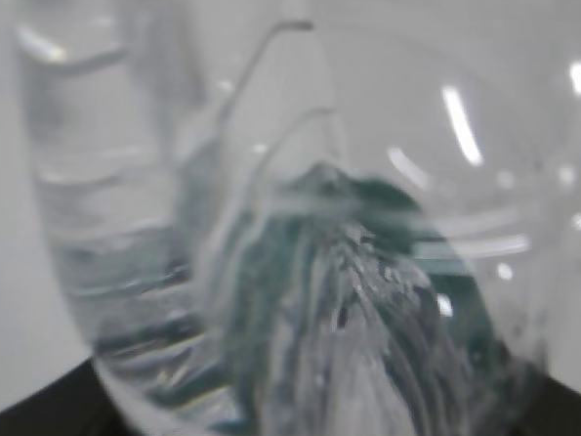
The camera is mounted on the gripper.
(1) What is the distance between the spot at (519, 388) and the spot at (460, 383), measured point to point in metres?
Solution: 0.010 m
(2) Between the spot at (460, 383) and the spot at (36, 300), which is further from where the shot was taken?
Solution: The spot at (36, 300)
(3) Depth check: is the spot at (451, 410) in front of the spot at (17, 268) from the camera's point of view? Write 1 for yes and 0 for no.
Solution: 1
